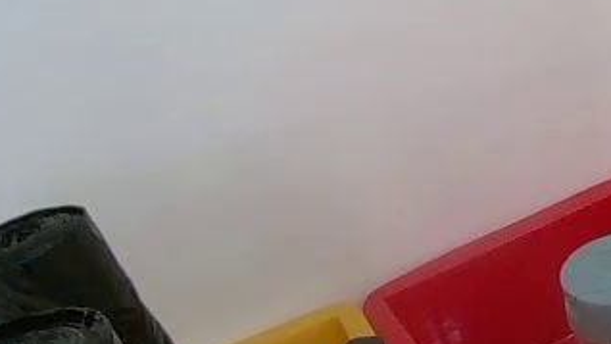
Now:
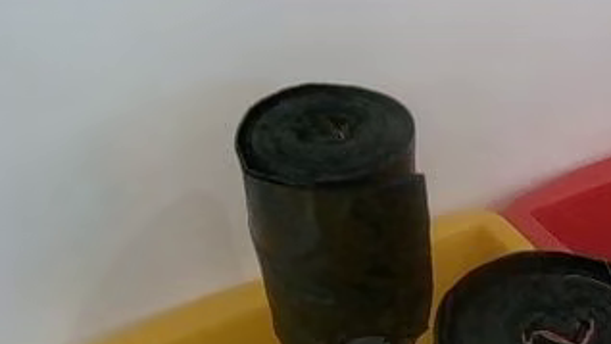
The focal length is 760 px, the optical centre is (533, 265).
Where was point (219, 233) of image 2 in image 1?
out of view
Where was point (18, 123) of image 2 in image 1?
out of view
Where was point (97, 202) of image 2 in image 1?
out of view
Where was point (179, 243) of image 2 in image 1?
out of view
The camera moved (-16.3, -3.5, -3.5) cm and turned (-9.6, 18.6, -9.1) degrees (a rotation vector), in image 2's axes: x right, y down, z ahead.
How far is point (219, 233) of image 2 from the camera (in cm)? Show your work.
Match in image 1: out of view, so can't triangulate
Depth by eye ≈ 26.2 cm
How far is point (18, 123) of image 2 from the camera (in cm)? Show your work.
Match in image 1: out of view, so can't triangulate
Depth by eye ≈ 20.3 cm
